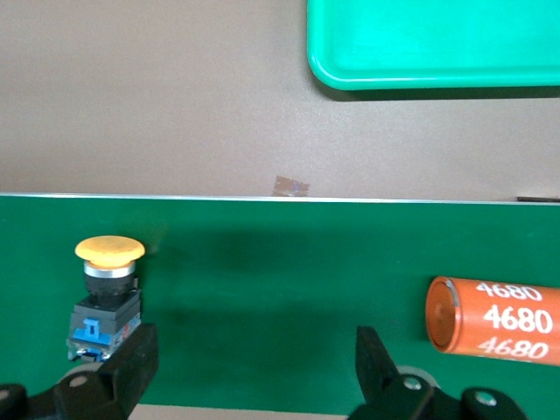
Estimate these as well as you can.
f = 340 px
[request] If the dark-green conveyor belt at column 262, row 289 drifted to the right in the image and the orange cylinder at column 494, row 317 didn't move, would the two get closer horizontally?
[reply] yes
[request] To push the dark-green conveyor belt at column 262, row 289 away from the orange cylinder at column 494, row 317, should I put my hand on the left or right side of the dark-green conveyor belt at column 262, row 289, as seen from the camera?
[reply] right
